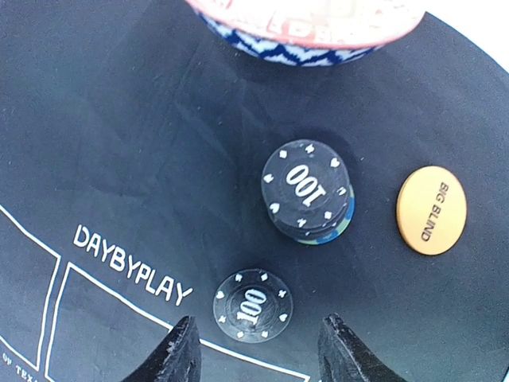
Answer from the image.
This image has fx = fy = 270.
distance from fingertips to the orange BIG BLIND button near (432, 199) ... 11.0 cm
distance from fingertips to the patterned bowl near (319, 35) ... 10.7 cm
